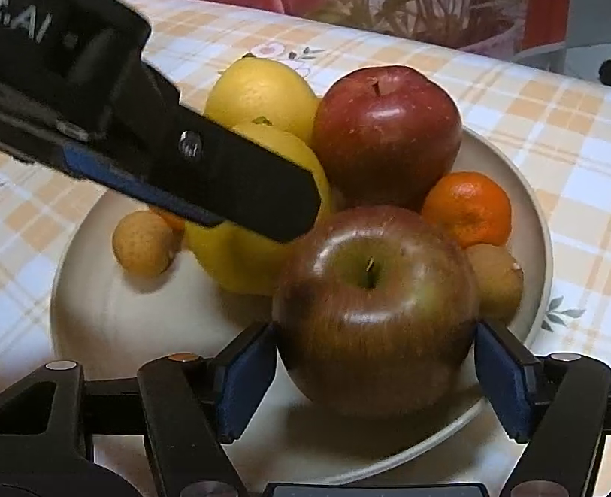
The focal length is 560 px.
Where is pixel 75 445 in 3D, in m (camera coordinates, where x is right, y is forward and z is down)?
(-0.031, 0.068, 0.027)

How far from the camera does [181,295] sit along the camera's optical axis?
23.2 cm

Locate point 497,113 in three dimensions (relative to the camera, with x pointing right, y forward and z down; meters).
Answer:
(0.106, 0.292, -0.074)

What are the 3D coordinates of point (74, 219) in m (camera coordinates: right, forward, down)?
(-0.125, 0.284, -0.013)

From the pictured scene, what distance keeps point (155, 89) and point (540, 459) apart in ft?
0.27

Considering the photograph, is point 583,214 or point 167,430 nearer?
point 167,430

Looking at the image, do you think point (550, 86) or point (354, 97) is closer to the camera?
point (354, 97)

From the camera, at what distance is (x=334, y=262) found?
0.436ft

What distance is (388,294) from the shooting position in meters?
0.13

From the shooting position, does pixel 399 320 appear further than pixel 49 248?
No

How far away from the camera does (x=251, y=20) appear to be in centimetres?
43.3

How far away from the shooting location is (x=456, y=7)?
770 millimetres

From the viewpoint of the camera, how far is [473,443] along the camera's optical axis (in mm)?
171

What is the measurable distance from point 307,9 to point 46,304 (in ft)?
1.99

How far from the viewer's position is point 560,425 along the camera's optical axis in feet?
0.23

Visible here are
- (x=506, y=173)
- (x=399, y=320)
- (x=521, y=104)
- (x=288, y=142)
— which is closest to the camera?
(x=399, y=320)

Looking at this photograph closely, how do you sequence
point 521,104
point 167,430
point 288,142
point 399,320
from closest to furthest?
point 167,430, point 399,320, point 288,142, point 521,104

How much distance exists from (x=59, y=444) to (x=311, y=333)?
7.0 centimetres

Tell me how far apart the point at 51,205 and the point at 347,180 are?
181 mm

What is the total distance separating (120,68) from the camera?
2.98 inches

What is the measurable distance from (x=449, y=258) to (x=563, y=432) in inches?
2.58

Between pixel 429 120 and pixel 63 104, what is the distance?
156 mm

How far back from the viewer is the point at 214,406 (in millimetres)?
96
